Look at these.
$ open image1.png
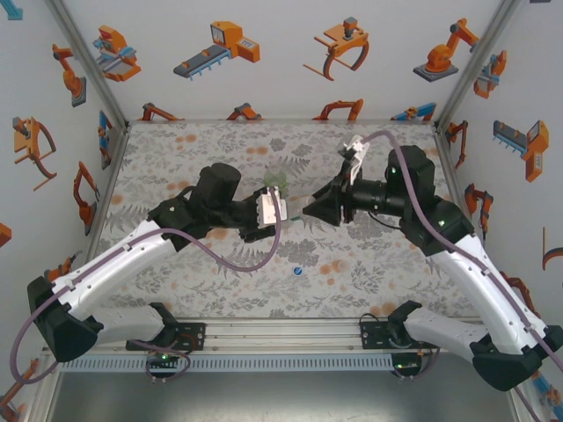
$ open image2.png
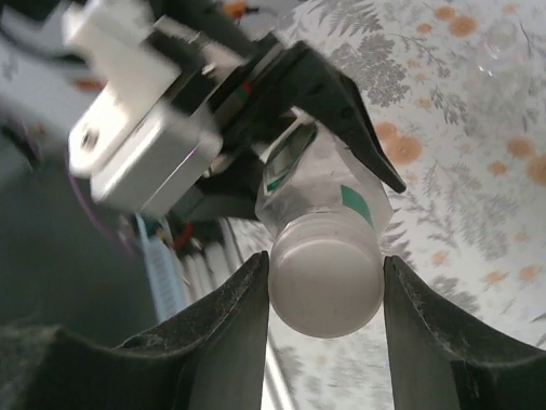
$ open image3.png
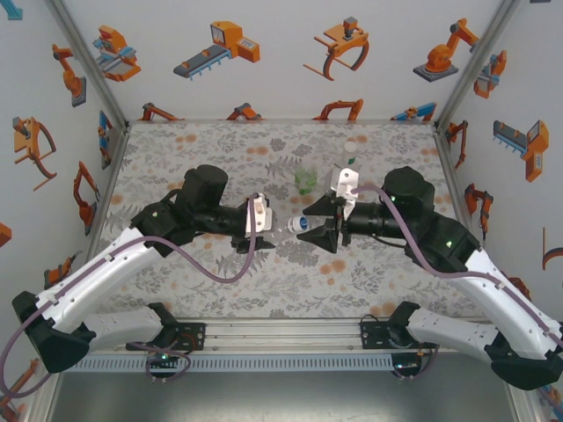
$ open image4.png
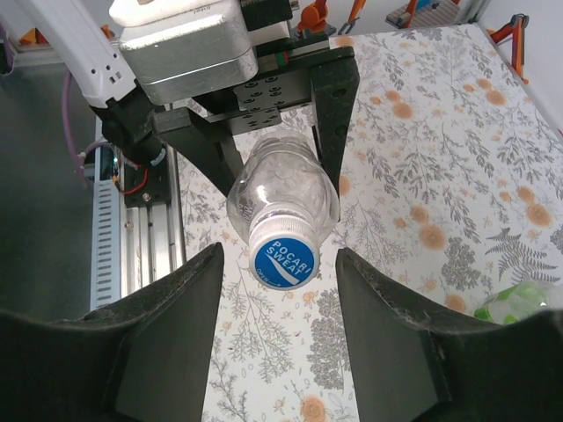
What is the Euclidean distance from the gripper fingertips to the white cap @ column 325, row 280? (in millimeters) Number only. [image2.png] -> 16
